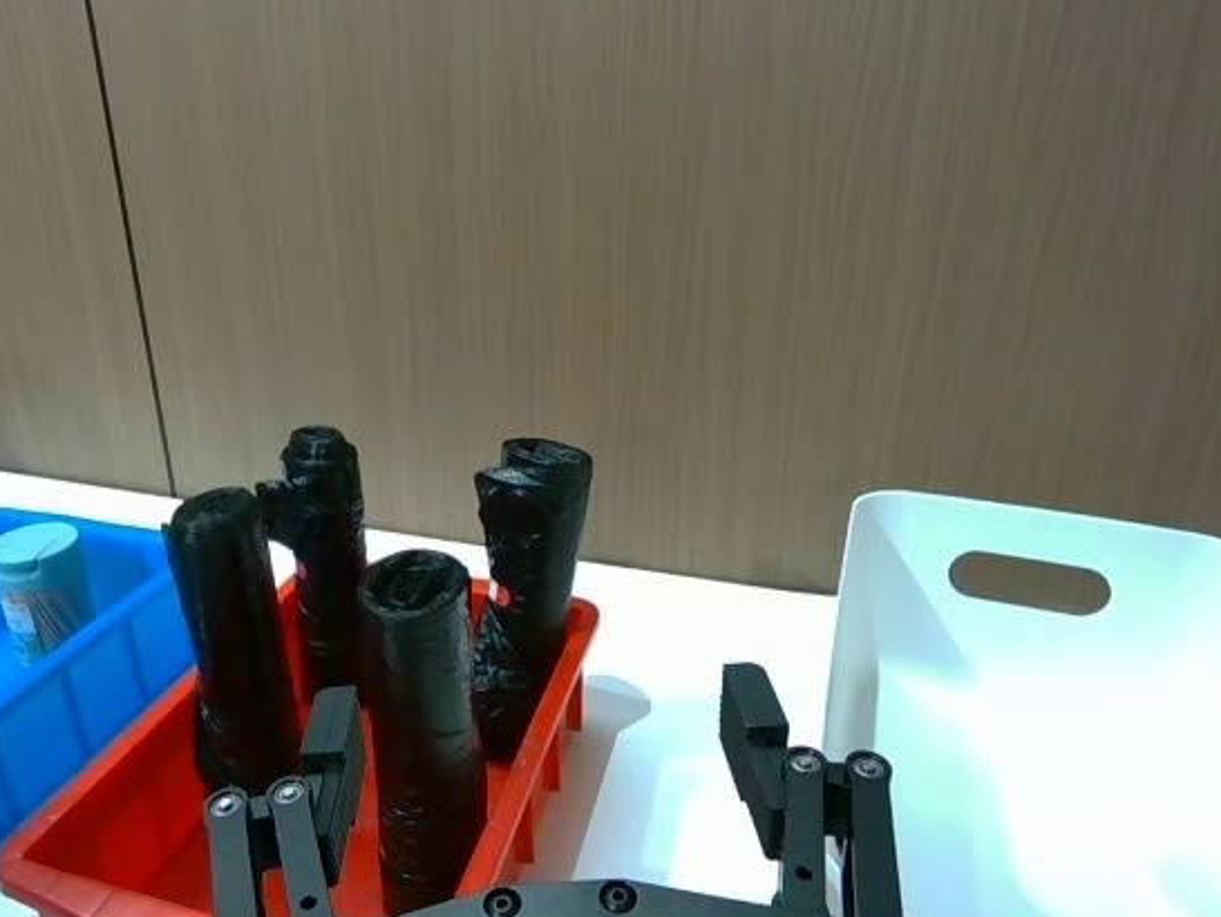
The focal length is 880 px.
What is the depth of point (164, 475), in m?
0.758
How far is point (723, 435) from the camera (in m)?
0.597
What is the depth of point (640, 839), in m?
0.417
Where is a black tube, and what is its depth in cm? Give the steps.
Position in the image: (244, 736)
Edges: (195, 647), (279, 635)
Size in the image = √((279 − 195)² + (647 − 635)²) = 85 px
True size ≈ 3.6 cm
Distance = focal length × true size ÷ size in the image = 880 × 3.6 ÷ 85 = 37.3 cm
